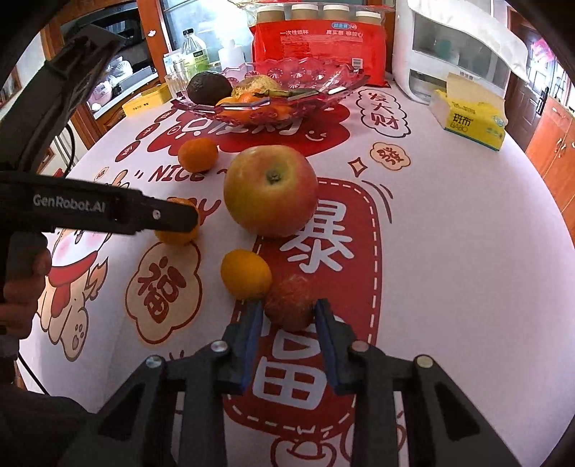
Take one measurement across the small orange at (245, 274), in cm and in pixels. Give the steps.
Physical span ≈ 3.2 cm
Opposite edges: (220, 276), (271, 273)
Apparent span = √((271 - 220)² + (276 - 273)²) = 51 px
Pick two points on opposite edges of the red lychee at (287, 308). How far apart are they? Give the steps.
Physical span ≈ 3.2 cm
Opposite edges: (283, 329), (296, 275)
Apparent span = √((296 - 283)² + (329 - 275)²) = 56 px
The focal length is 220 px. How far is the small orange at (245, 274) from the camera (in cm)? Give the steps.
Depth = focal length · physical span / apparent span = 220 · 3.2 / 51 = 13.8 cm
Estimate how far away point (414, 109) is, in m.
0.296
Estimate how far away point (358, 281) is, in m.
0.144
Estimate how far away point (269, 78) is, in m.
0.230
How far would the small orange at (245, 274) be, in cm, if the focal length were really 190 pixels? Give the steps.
Depth = focal length · physical span / apparent span = 190 · 3.2 / 51 = 11.9 cm
